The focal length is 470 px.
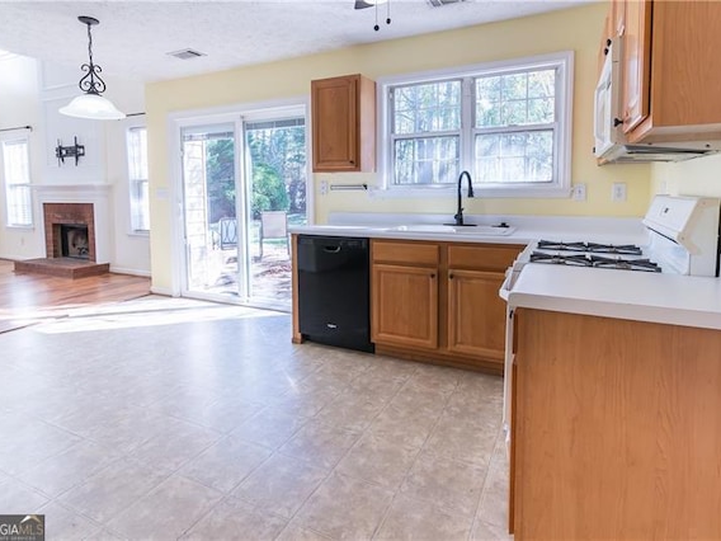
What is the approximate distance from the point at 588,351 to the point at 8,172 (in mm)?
9712

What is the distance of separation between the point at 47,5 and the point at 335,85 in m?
2.02

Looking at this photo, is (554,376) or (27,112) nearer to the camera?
(554,376)

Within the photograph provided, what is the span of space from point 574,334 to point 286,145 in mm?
3786

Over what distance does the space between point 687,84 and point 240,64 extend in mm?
4143

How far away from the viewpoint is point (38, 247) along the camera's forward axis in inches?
310

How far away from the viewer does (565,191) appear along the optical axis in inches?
129

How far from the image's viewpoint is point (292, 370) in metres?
3.21

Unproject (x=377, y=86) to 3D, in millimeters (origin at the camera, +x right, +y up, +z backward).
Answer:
(143, 1511, -3873)

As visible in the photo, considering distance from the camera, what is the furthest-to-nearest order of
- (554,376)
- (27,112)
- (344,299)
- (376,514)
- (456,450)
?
(27,112) > (344,299) > (456,450) > (376,514) > (554,376)

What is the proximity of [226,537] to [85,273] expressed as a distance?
6.25 meters

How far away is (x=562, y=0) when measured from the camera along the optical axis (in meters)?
3.04

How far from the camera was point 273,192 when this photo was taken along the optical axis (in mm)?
4738

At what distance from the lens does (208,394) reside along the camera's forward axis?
2834mm

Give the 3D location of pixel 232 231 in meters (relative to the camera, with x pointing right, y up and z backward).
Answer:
(-1.35, 0.41, -5.02)

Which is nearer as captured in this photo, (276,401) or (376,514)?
(376,514)

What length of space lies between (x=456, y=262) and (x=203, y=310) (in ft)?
9.51

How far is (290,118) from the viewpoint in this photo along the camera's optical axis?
14.8ft

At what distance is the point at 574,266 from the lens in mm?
1873

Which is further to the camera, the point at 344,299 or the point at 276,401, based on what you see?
the point at 344,299

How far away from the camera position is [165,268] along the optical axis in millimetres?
5483

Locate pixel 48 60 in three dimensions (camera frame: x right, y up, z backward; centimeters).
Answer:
(-295, 199, -453)

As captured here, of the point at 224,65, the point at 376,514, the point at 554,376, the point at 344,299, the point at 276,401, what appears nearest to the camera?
the point at 554,376
